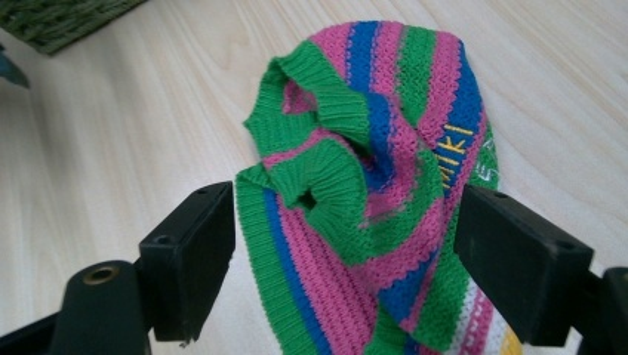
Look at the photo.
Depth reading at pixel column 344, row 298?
Pixel column 344, row 298 sits about 16.4cm away.
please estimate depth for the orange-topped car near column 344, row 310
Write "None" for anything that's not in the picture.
None
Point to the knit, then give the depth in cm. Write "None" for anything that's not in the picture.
column 371, row 178, 14.8cm
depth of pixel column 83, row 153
Around 23.4cm.
